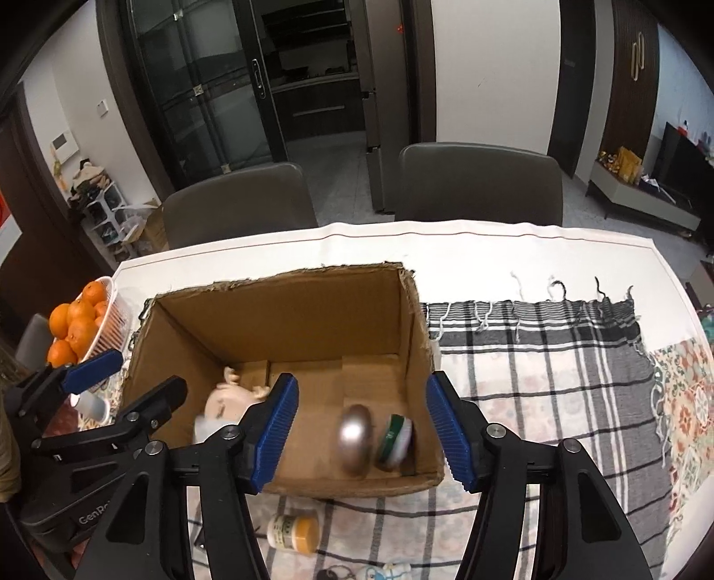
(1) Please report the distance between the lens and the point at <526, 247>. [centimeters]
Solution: 40
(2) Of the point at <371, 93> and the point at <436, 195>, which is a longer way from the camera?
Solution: point at <371, 93>
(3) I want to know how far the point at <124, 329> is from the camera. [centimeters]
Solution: 38
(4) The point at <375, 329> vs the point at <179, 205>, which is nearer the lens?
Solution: point at <375, 329>
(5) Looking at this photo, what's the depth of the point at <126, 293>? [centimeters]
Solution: 46
